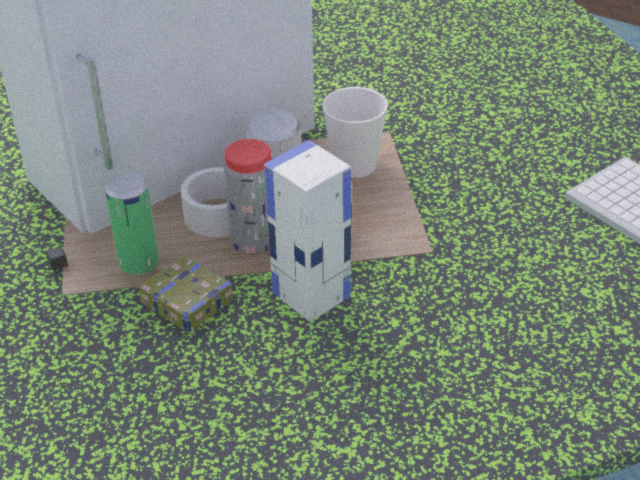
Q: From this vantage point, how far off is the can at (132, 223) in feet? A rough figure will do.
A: about 4 feet
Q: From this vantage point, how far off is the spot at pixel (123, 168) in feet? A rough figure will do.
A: about 5 feet
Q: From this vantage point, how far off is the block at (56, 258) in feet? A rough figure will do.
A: about 5 feet
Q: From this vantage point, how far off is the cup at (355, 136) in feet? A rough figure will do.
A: about 5 feet
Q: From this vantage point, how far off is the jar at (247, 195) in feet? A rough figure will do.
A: about 4 feet
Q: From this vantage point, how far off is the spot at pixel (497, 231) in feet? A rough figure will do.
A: about 5 feet
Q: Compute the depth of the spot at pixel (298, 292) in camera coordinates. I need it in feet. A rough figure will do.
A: about 4 feet
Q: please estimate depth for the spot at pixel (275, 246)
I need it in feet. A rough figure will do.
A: about 4 feet
